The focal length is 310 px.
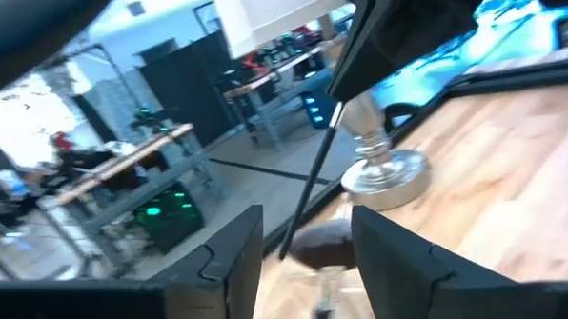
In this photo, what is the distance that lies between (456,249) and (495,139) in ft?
0.794

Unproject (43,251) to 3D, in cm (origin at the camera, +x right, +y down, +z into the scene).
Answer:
(-254.7, 97.8, 318.4)

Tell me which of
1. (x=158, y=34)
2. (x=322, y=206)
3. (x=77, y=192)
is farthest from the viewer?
(x=158, y=34)

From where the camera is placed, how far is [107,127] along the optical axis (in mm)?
3753

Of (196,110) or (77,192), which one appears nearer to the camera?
(77,192)

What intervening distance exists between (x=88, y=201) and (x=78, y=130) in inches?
47.82

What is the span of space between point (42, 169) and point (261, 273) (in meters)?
3.403

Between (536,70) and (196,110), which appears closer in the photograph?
(536,70)

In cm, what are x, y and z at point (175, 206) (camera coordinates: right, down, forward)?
(-101.6, 43.9, 287.7)

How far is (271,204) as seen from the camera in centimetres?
271.2

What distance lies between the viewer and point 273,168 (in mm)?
3489

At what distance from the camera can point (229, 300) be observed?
0.200 ft

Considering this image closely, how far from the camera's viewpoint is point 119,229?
9.732ft

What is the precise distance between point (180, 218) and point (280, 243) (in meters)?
2.629

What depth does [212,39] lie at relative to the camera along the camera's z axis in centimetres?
479.4

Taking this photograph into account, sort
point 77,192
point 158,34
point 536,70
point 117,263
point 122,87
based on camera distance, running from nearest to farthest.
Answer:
point 536,70 < point 77,192 < point 117,263 < point 122,87 < point 158,34

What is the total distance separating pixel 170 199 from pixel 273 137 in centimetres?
157.4

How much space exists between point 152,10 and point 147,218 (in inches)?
126.16

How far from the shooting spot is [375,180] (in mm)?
458

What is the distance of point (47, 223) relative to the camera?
10.153ft

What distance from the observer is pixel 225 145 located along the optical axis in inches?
207.16

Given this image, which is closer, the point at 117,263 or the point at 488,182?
the point at 488,182

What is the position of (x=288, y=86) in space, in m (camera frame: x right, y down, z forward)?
(0.053, -0.932, 3.960)
